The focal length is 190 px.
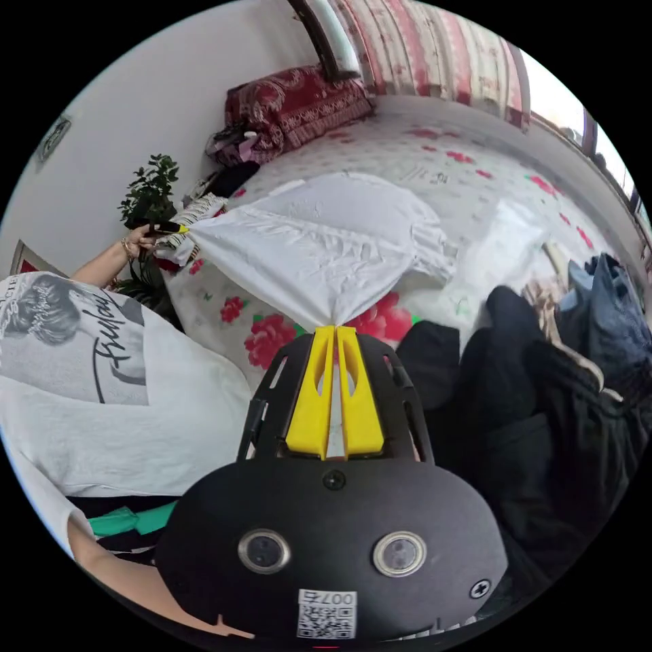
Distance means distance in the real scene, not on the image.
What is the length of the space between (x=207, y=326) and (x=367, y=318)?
452 millimetres

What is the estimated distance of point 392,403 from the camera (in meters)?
0.07

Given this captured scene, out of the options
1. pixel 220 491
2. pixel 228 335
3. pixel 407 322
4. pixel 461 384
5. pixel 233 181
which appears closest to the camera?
pixel 220 491

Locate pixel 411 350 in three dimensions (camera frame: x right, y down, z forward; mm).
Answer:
(164, 33, 331)

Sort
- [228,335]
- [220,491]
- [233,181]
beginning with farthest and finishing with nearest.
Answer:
[233,181]
[228,335]
[220,491]

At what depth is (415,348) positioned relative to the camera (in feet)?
1.09

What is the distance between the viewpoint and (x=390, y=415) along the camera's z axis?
66 mm

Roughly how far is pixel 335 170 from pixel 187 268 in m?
0.78

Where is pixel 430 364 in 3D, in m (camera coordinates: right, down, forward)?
(0.193, 0.057, 0.312)

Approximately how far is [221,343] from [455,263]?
2.101ft

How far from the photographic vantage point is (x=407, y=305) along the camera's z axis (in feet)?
1.28

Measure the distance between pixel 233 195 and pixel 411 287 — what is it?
1023 mm

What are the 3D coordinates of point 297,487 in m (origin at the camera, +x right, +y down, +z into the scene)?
(-0.007, 0.043, 0.042)

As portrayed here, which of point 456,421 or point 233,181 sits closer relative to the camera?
point 456,421

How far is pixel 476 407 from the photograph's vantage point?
0.20 meters

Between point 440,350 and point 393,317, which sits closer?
point 440,350

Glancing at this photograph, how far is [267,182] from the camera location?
778mm

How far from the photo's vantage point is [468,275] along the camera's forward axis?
14.79 inches

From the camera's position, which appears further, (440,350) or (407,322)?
(407,322)

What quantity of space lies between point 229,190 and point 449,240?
1084 mm

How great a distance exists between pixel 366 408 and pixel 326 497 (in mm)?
37

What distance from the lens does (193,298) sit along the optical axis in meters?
0.58

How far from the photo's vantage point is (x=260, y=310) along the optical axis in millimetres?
480
